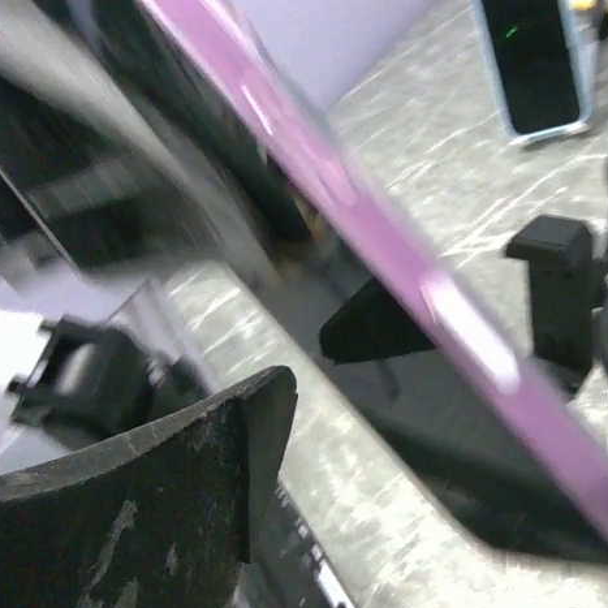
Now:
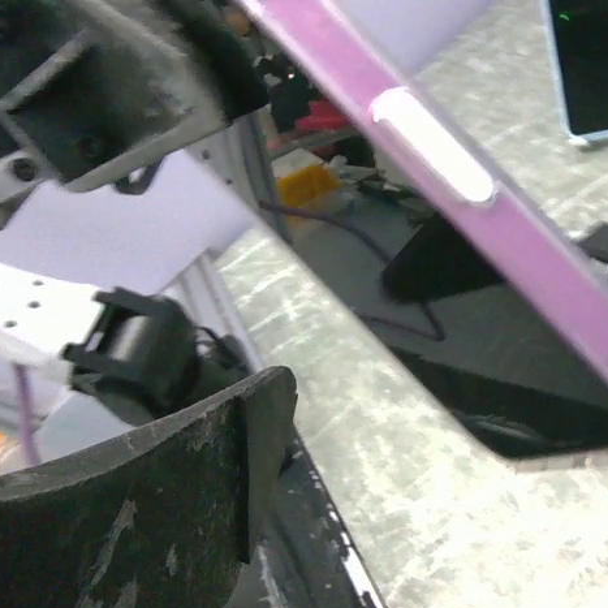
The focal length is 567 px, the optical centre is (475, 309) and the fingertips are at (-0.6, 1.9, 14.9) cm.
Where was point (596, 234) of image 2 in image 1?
[532, 224]
